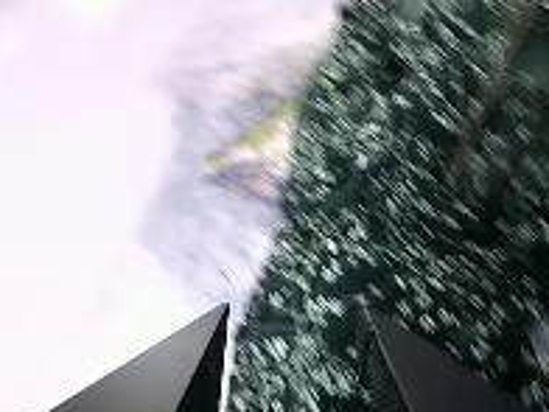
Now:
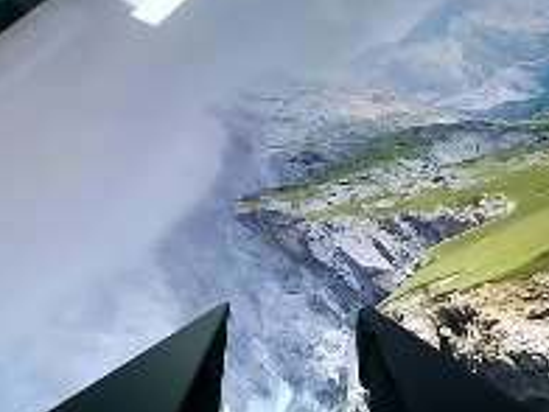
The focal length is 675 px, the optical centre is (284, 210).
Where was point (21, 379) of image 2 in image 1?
[44, 392]
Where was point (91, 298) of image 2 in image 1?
[88, 297]
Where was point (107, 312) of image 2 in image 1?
[108, 306]
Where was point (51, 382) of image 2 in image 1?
[73, 387]
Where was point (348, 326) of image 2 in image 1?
moved
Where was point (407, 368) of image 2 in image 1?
on the gripper
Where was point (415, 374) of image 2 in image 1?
on the gripper
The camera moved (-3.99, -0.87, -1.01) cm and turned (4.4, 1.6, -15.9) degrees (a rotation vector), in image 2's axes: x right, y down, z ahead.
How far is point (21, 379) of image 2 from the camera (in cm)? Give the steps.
Match in image 1: (44, 392)
Lens distortion: small
Without the rotation = (44, 392) rotated by (-4.4, -1.6, 15.9) degrees = (-32, 372)
Parallax in x = -32 - 21 = -53 px
Pixels from centre = -32 - 284 = -316 px
Depth = (focal length * move right - pixels from centre * move ahead) / parallax = (675 * (-3.99) - (-316) * (-1.01)) / (-53) = (-2693.25 - 319.16) / (-53) = -3012.41 / (-53) = 56.8 cm
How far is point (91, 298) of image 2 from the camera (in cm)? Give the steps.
Match in image 1: (88, 297)
Lens distortion: small
Without the rotation = (88, 297) rotated by (-4.4, -1.6, 15.9) degrees = (42, 290)
Parallax in x = 42 - 91 = -49 px
Pixels from centre = 42 - 284 = -242 px
Depth = (focal length * move right - pixels from centre * move ahead) / parallax = (675 * (-3.99) - (-242) * (-1.01)) / (-49) = (-2693.25 - 244.42) / (-49) = -2937.67 / (-49) = 60.0 cm
